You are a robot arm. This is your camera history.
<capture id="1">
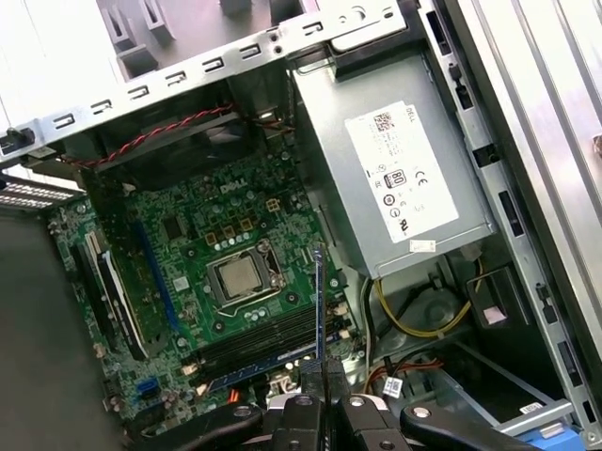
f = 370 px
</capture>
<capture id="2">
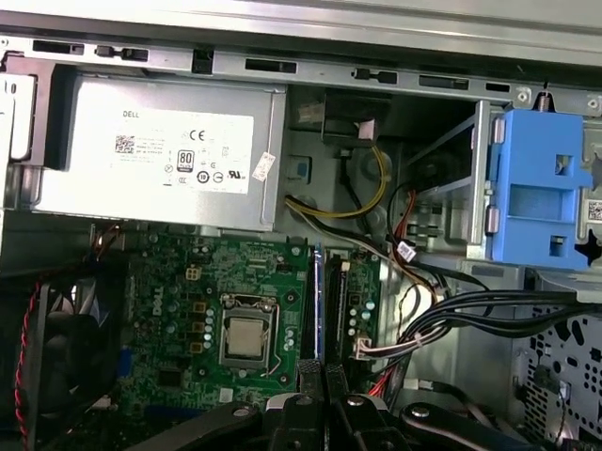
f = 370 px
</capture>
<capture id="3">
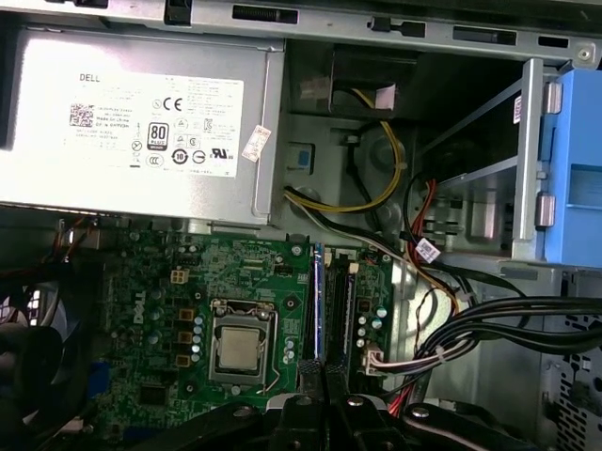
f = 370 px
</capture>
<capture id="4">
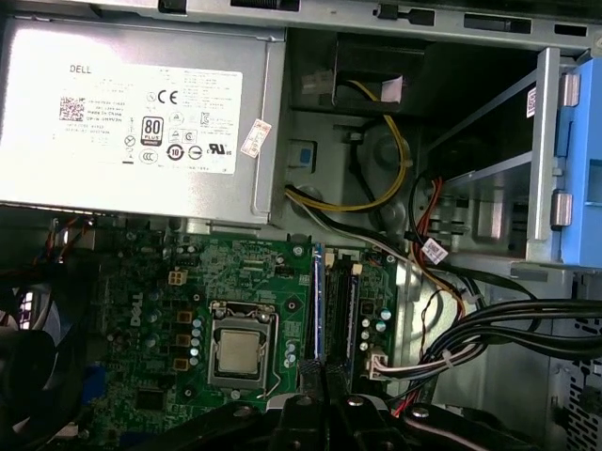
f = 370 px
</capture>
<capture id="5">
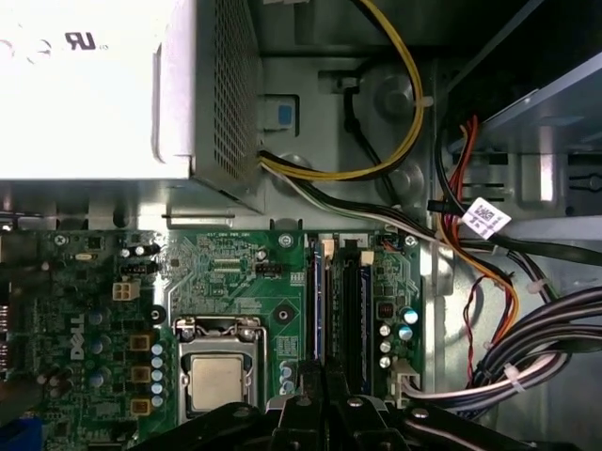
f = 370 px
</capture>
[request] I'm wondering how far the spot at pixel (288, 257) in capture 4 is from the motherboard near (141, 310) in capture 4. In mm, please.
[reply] 122 mm
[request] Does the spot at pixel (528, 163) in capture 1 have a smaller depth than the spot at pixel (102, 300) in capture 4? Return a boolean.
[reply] true
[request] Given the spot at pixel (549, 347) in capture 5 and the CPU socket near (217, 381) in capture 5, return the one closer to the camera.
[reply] the spot at pixel (549, 347) in capture 5
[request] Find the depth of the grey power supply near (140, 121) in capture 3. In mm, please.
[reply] 161 mm
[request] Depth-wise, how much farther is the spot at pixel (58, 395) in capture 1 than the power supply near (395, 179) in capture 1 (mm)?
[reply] 75 mm
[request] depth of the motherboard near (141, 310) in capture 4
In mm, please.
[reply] 291 mm
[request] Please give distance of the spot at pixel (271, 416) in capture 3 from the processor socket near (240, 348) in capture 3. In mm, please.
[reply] 191 mm
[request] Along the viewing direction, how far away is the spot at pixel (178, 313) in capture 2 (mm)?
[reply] 341 mm
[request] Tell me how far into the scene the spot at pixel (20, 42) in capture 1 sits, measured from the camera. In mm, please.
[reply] 371 mm
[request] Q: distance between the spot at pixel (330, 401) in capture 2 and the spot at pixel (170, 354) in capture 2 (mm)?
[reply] 259 mm
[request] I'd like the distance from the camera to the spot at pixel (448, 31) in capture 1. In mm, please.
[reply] 214 mm
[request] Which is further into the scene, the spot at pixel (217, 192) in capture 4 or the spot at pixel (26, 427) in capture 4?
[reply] the spot at pixel (26, 427) in capture 4
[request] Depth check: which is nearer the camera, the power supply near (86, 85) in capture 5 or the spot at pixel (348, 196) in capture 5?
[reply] the power supply near (86, 85) in capture 5
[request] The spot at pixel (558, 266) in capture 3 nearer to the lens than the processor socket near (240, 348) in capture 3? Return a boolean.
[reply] true
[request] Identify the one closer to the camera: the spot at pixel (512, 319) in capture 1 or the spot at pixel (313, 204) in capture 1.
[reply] the spot at pixel (512, 319) in capture 1
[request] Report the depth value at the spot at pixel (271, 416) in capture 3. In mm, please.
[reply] 110 mm
